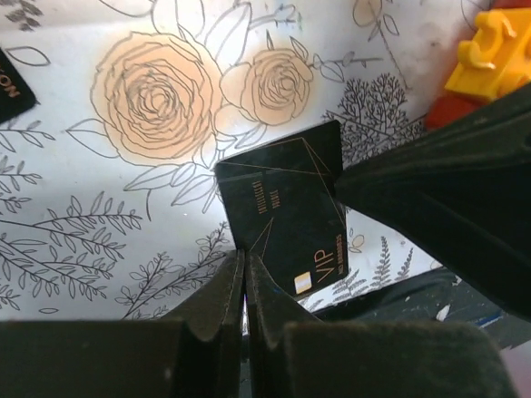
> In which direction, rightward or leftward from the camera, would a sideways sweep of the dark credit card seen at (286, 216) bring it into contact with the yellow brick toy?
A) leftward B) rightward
B
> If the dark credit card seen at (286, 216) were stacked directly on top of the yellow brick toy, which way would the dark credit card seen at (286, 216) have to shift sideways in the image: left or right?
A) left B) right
B
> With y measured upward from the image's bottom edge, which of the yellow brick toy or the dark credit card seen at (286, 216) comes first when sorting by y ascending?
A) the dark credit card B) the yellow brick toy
A
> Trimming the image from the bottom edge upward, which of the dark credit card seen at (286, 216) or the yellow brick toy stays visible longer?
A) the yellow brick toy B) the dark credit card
A
